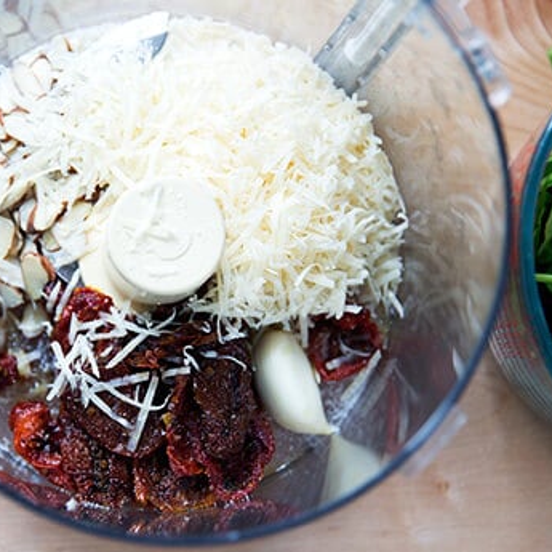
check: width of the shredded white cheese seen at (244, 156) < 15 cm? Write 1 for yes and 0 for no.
1
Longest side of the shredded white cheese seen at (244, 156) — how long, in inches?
Around 5.1 in.
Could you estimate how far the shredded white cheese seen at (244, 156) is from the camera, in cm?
Around 48.2 cm.
